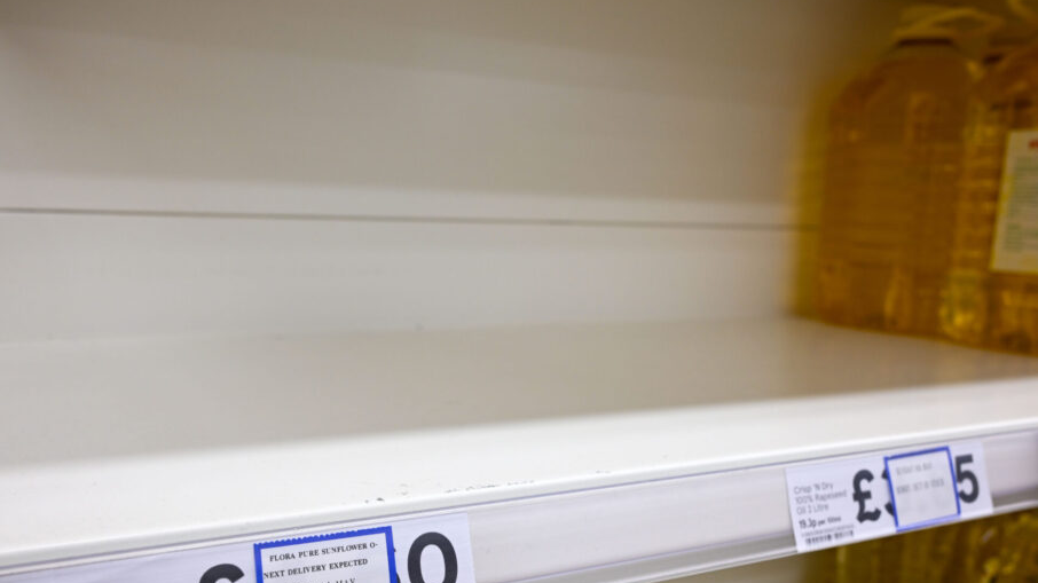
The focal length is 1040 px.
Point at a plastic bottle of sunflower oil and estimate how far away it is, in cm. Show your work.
Location: (896, 175)
Opposite edges: (864, 327), (933, 8)
Span in the image = √((933 - 864)² + (327 - 8)²) = 326 px
True span ≈ 31.3 cm
Distance = focal length × true span / span in the image = 1040 × 31.3 / 326 = 99.9 cm
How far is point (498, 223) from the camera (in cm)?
87.8
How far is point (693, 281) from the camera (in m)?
0.98
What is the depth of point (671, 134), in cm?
94.6
